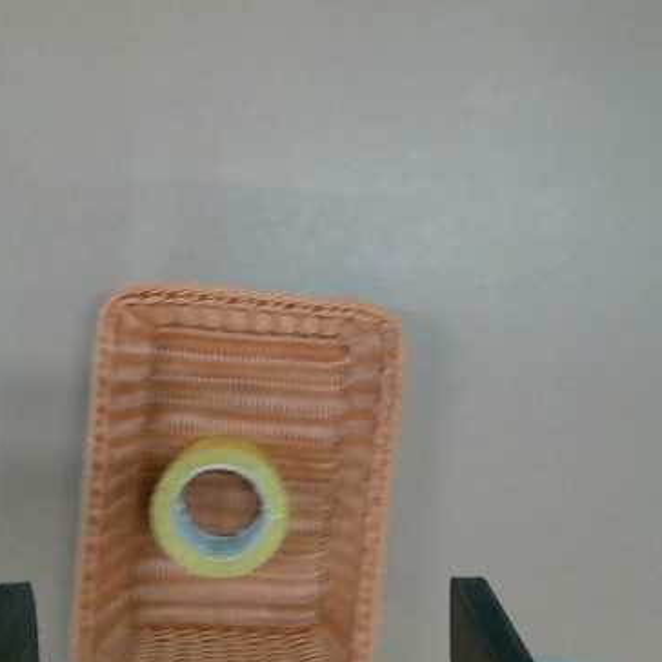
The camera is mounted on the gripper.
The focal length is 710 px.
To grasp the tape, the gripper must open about 111 mm.
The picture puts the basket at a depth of 620 mm.
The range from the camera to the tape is 591 mm.
